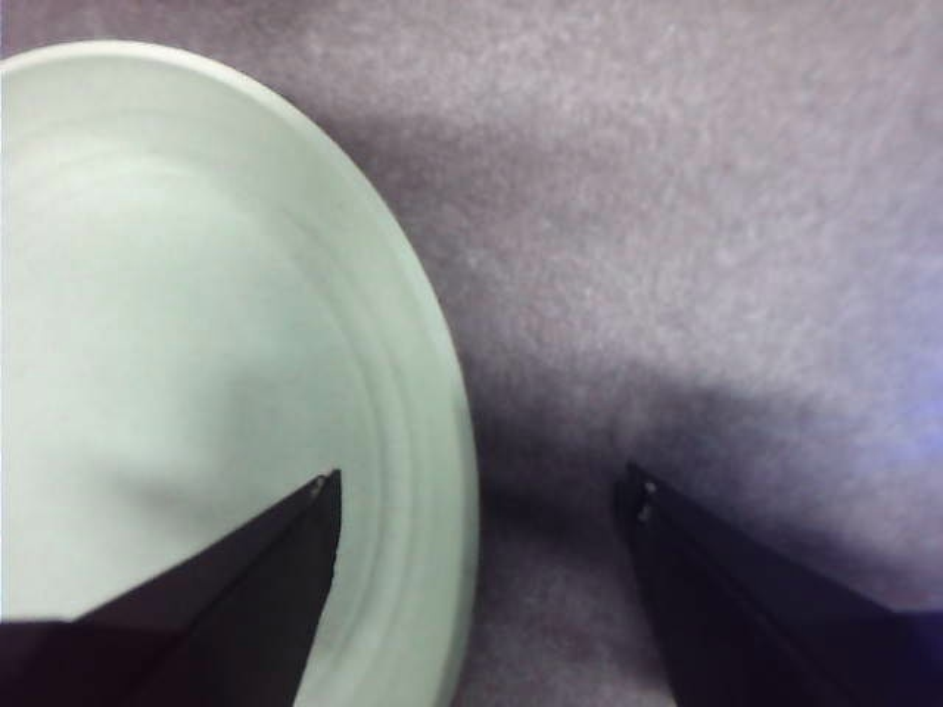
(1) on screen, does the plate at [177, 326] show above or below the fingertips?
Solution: above
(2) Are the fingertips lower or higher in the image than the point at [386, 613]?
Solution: higher
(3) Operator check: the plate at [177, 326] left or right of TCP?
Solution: left
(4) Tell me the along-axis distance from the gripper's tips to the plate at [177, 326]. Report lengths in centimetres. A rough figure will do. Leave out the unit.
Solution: 4
